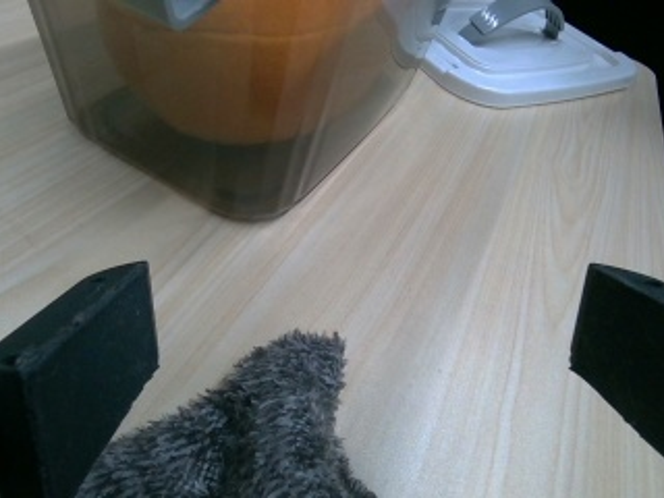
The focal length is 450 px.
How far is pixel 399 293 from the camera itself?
19.9cm

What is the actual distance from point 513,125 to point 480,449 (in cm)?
24.4

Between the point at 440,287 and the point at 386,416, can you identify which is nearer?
the point at 386,416

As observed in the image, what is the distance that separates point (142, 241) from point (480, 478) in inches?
6.13

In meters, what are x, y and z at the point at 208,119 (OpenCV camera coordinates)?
(-0.047, -0.049, 0.171)

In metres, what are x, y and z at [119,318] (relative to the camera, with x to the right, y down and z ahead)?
(-0.037, 0.012, 0.077)

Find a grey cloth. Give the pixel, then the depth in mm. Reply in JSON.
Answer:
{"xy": [241, 440], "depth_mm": 118}

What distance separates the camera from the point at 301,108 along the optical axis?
173 mm

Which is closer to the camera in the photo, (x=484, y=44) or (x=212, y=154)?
(x=212, y=154)

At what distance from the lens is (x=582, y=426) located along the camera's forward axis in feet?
0.575

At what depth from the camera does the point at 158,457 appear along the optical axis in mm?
119

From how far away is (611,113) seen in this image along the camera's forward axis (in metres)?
0.383

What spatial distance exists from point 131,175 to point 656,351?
207 millimetres

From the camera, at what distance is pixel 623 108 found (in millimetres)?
394

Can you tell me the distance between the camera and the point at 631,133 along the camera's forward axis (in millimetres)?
364

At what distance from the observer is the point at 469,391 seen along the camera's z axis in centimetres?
17.4

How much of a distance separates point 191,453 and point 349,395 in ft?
0.195
